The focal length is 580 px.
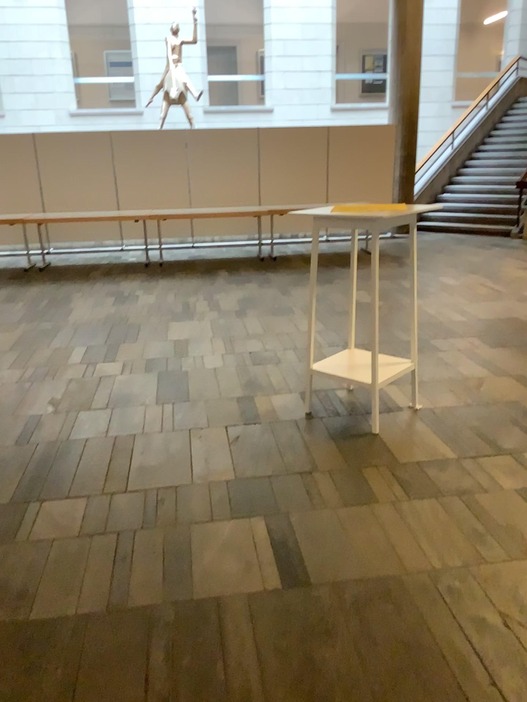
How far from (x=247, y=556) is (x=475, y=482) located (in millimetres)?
1158

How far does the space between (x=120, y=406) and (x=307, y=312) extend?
4.35 feet

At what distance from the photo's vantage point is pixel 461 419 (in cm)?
336

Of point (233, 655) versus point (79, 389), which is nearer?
point (233, 655)

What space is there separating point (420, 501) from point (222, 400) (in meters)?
1.52

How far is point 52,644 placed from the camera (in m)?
1.86

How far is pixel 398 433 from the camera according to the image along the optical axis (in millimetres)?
3219

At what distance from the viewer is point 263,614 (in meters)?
1.96

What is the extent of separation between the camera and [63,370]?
170 inches

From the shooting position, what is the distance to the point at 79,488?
108 inches

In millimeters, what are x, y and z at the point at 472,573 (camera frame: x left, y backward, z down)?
(-759, -2131, 821)

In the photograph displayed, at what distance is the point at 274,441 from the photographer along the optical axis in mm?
3148

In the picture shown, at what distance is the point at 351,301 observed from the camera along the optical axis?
3.73 metres

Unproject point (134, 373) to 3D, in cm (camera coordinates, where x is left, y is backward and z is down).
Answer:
(94, -422, 17)

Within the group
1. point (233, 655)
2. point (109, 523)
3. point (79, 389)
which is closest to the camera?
point (233, 655)

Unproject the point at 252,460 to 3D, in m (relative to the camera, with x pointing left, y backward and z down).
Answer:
(0.06, -2.96, 0.57)

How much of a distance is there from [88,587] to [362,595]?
983mm

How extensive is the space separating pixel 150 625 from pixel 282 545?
0.60 metres

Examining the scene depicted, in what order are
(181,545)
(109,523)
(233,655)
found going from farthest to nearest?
(109,523) → (181,545) → (233,655)

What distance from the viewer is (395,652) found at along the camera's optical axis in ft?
5.89

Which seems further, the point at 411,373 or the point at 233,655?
the point at 411,373

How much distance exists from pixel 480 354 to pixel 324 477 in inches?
84.8
